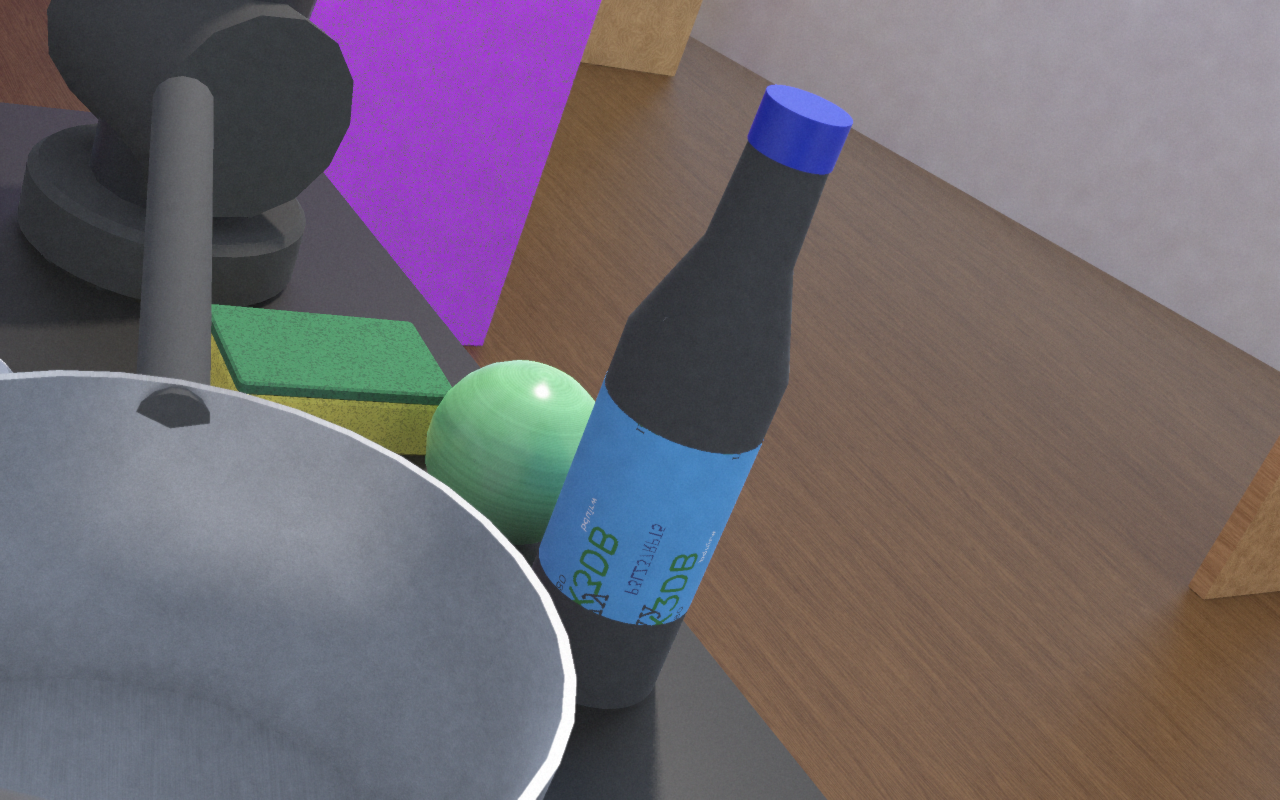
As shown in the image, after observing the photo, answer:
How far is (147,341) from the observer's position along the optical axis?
0.507 metres

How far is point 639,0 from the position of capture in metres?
3.678

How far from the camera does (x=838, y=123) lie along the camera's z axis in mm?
533

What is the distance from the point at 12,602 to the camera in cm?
50.5

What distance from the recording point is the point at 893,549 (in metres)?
2.270

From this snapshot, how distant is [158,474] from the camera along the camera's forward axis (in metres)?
0.503

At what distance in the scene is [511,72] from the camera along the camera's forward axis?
2126 mm

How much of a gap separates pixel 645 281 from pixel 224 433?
2283 millimetres

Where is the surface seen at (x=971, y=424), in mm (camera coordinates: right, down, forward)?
(538, 40, 2725)

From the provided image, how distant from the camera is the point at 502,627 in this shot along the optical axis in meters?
0.476

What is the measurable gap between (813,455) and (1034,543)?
34.5cm

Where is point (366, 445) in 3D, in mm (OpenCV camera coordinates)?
(-81, 13, 497)

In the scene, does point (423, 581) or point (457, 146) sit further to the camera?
point (457, 146)

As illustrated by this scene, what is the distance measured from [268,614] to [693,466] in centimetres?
14.8

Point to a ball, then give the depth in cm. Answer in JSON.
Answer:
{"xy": [509, 443], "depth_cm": 64.4}

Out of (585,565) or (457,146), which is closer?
(585,565)

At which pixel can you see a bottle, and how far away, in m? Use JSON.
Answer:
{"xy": [685, 411], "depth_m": 0.559}

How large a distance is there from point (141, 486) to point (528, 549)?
0.219m

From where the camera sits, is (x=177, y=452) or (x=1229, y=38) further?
(x=1229, y=38)
